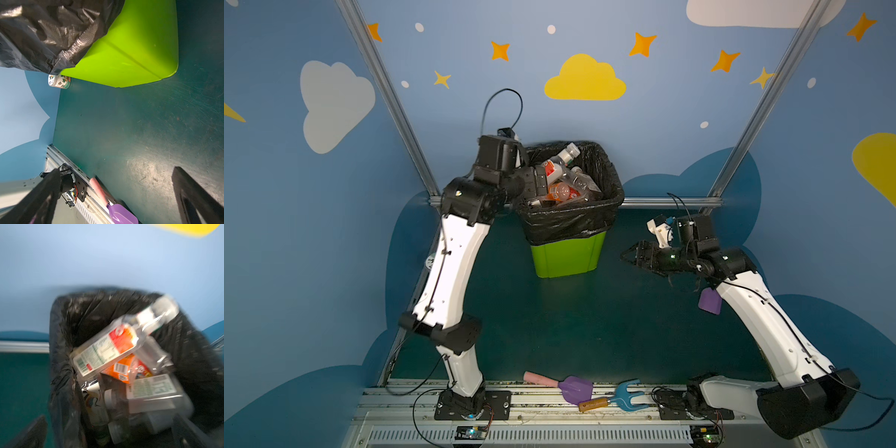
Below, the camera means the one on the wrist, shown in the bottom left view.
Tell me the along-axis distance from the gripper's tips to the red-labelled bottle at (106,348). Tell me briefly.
To be level with the red-labelled bottle at (106,348), the gripper must still advance 17.5 cm.

